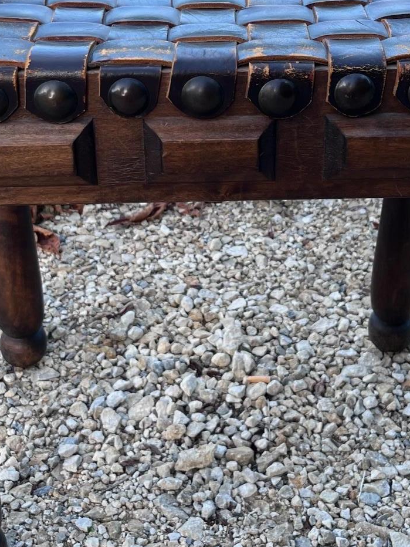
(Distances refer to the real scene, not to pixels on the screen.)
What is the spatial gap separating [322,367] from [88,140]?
3.07 ft

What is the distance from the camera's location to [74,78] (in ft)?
3.70

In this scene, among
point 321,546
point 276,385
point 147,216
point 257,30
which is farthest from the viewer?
point 147,216

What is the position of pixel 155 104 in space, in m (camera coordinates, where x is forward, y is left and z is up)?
(1.15, 0.06, 0.20)

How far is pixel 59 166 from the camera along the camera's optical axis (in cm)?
118

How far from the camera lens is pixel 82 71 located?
113cm

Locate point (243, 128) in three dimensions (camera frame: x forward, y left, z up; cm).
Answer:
(116, -5, 17)

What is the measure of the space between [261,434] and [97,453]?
296mm

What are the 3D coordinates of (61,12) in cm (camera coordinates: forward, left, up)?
(130, 20, 35)

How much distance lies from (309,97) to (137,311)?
1.06 m

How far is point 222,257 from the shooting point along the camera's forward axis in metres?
2.28

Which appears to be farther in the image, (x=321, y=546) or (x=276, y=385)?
(x=276, y=385)

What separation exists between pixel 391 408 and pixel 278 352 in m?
0.26

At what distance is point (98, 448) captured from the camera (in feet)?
5.92

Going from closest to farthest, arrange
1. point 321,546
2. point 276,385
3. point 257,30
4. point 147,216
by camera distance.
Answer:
point 257,30 < point 321,546 < point 276,385 < point 147,216

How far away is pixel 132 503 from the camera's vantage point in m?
1.70

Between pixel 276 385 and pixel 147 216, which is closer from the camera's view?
pixel 276 385

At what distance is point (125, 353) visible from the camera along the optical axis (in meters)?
2.00

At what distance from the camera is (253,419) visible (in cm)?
185

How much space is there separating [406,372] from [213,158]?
0.91 meters

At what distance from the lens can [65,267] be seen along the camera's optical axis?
2268 millimetres

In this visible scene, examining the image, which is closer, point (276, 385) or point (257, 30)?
point (257, 30)

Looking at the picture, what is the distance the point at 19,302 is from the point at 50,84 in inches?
32.3
